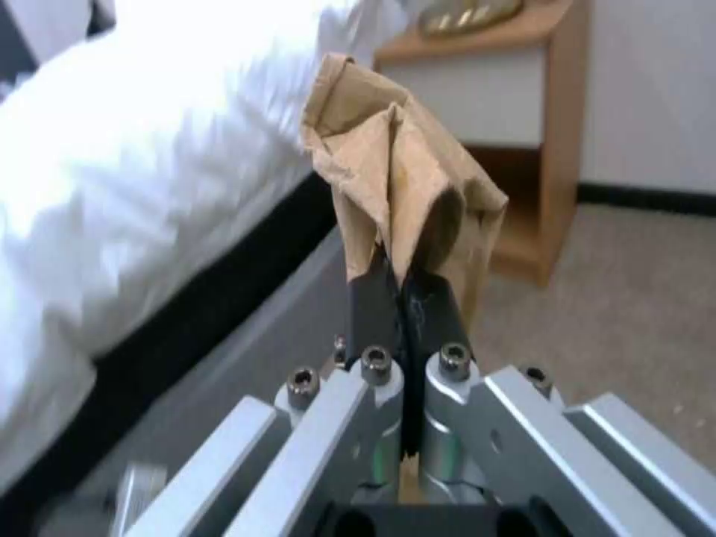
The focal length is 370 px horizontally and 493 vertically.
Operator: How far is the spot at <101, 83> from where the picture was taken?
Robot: The camera is separated from the spot at <101, 83> by 546 mm.
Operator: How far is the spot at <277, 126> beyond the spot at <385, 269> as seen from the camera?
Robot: The distance from the camera to the spot at <277, 126> exceeds that to the spot at <385, 269> by 561 mm.
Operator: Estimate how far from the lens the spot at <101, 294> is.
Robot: The distance between the lens and the spot at <101, 294> is 508 mm.
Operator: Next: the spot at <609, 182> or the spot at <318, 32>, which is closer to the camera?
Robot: Comparing the spot at <609, 182> with the spot at <318, 32>, the nearer to the camera is the spot at <318, 32>.
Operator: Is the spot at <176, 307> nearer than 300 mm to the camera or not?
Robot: no
